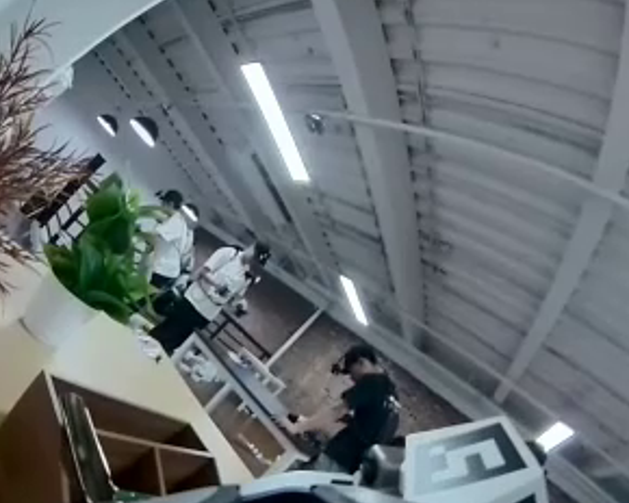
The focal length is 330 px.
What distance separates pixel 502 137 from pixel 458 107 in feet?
1.16

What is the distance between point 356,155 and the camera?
333.4 centimetres

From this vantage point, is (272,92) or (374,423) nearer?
(374,423)

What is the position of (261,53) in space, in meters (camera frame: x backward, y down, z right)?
(-3.155, -2.004, -0.491)

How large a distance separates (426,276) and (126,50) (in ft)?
16.70

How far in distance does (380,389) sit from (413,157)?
2.04 metres

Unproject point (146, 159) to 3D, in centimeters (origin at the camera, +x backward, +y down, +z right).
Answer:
(-485.3, -153.8, -258.8)

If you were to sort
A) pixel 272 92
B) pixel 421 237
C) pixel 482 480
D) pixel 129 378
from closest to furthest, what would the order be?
1. pixel 482 480
2. pixel 129 378
3. pixel 272 92
4. pixel 421 237

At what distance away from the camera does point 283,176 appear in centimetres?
453.2

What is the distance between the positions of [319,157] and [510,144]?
214.2 centimetres

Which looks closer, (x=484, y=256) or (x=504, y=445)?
(x=504, y=445)

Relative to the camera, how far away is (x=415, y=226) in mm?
3481

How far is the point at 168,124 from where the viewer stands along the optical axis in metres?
4.92

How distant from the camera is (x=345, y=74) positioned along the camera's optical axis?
87.77 inches

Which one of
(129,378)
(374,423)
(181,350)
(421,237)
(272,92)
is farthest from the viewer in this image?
(421,237)

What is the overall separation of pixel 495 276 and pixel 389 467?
134.20 inches

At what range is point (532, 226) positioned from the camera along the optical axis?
2387 mm

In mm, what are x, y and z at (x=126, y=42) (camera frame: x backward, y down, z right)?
(-3964, -3036, -2479)

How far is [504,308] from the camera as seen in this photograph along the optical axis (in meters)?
3.26

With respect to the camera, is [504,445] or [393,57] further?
[393,57]

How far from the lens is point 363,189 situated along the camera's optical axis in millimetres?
3687

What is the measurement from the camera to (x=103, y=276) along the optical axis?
44.2cm

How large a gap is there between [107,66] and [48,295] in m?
5.44
